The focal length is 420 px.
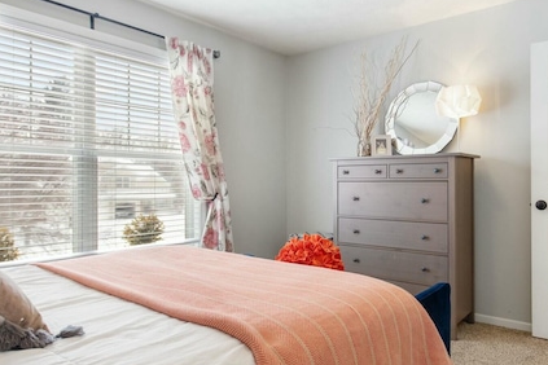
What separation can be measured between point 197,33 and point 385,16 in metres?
1.58

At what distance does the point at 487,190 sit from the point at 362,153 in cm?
105

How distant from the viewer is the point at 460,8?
10.5 ft

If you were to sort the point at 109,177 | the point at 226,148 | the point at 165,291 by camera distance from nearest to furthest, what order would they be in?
the point at 165,291 → the point at 109,177 → the point at 226,148

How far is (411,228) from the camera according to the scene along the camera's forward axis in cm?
304

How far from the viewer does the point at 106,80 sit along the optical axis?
123 inches

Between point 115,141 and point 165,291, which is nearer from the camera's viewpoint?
point 165,291

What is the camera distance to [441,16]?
11.0ft

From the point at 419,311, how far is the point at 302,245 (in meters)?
1.01

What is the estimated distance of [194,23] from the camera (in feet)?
12.0

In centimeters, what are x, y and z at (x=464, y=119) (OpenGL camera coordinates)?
(154, 50, -328)

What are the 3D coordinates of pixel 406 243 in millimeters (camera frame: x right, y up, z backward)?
(994, -462, -3061)

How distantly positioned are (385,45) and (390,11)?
48cm

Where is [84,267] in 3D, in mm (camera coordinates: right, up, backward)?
(-828, -377, -1921)

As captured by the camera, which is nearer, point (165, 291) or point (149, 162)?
point (165, 291)

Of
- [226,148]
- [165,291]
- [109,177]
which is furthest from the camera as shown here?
[226,148]

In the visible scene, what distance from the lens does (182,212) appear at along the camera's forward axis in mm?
3609

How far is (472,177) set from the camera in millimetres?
3195

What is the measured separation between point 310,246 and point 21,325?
1532 mm

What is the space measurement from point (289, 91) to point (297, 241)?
246 cm

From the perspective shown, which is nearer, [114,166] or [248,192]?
[114,166]

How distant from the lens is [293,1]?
3.20 metres

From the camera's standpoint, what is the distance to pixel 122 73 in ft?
10.6
